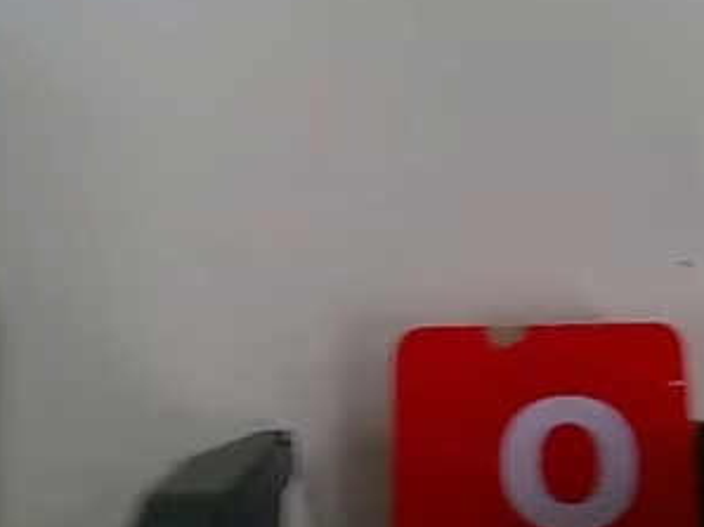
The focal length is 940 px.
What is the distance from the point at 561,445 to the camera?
93 millimetres

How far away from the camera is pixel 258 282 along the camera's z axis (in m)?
0.118

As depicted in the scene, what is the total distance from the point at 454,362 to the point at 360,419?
0.019 meters

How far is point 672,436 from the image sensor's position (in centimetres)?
9.2

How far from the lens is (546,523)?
0.092 metres

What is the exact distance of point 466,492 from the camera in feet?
0.306

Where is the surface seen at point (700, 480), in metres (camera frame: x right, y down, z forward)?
(0.036, 0.023, 0.092)

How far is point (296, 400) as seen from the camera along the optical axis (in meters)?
0.113

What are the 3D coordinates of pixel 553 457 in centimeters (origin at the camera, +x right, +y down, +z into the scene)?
(2.1, 2.0, 9.3)

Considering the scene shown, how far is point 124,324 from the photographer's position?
11.6cm

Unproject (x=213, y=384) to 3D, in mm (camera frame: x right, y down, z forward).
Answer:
(-16, 15, 113)

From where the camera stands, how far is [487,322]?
11.5cm

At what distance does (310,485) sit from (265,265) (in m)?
0.028

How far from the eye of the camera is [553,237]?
118 mm
